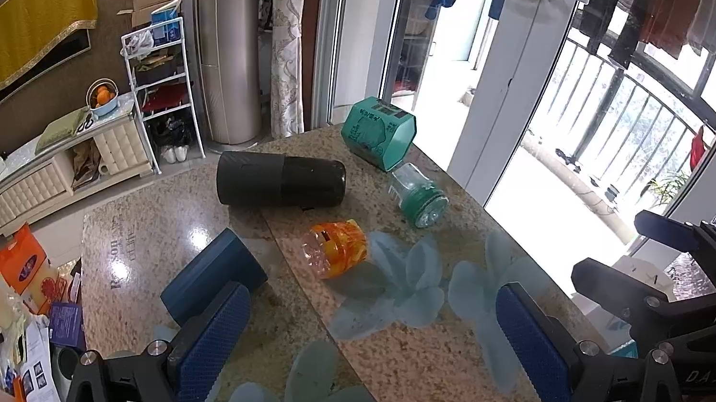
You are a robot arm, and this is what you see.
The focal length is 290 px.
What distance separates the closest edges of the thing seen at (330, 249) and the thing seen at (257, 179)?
0.062 m
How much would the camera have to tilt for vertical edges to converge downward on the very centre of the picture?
44 degrees
